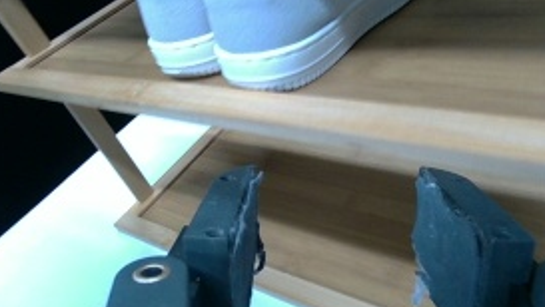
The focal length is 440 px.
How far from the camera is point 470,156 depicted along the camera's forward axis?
0.14m

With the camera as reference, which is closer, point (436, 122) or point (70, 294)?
point (436, 122)

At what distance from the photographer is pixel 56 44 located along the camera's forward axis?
37.9cm

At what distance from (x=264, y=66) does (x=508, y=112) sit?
10.4cm

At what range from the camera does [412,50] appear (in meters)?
0.21

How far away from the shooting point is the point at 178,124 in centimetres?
59.7

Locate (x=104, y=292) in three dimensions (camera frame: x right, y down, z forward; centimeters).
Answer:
(-15.6, 13.0, 40.9)

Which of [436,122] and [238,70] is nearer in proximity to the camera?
[436,122]

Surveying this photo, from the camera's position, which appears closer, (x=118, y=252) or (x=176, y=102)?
(x=176, y=102)

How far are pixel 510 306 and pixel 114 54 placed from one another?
1.025 ft

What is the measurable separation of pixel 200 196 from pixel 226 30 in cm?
28.6

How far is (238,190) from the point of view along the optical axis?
0.09 metres

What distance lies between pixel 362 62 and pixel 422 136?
0.07 meters

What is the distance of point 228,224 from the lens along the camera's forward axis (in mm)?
77

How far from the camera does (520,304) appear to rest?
68mm

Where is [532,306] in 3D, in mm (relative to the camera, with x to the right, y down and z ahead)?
(41, 24, 65)

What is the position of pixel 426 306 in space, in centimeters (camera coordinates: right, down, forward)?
(10.7, 10.7, 29.2)

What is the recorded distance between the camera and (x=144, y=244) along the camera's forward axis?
440 millimetres

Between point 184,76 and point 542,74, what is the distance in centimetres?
17.6

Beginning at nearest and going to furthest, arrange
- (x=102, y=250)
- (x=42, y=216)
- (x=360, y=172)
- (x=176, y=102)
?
1. (x=176, y=102)
2. (x=360, y=172)
3. (x=102, y=250)
4. (x=42, y=216)

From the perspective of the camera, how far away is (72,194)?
0.55m

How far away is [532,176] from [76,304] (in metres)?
0.41

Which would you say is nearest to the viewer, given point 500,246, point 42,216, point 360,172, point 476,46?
point 500,246
